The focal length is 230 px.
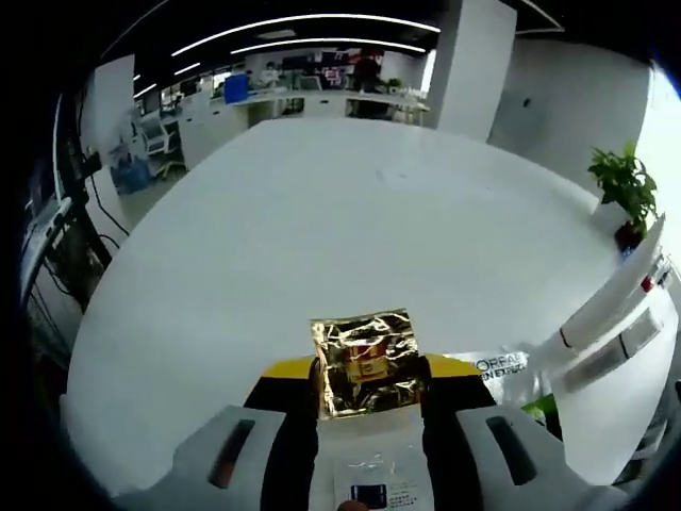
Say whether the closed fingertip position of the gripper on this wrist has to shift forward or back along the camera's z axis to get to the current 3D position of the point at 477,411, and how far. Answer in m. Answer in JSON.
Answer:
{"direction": "back", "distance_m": 0.068}

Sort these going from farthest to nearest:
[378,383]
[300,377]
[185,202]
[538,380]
[185,202]
[538,380]
[378,383]
[300,377]

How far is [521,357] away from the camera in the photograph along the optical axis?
0.16 m

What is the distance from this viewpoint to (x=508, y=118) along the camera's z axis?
7.002 feet

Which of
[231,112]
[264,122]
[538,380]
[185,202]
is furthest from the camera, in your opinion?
[231,112]

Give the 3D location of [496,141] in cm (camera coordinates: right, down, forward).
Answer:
(191.3, -172.7, 247.4)

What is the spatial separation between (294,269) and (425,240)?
0.16m

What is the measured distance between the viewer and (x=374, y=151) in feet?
1.58

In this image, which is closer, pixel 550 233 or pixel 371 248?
pixel 371 248

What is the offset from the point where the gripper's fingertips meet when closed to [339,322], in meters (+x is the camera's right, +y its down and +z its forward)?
(-0.012, -0.013, 0.011)

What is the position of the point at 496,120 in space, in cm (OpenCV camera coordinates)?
(191.3, -201.7, 233.8)

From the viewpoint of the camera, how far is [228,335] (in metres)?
0.16

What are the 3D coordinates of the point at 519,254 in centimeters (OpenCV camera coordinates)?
(23.0, -1.0, 27.3)

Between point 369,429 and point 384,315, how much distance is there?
0.08m

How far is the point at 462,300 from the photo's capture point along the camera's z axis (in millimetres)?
208

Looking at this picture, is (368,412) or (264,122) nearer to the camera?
(368,412)

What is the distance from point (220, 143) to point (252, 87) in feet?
9.00

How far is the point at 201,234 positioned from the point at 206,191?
13.8 cm

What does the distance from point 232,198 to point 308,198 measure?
127 millimetres

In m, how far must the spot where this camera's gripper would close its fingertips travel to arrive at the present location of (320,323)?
0.03

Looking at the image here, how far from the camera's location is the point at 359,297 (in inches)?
7.96

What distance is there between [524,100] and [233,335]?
345.2 centimetres

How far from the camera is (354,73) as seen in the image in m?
2.81

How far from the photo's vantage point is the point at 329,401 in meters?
0.11

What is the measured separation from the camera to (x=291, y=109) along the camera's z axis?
12.575ft

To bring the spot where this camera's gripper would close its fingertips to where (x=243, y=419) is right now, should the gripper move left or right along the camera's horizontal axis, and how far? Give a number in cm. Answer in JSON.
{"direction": "left", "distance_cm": 3.6}

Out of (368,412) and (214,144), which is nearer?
(368,412)
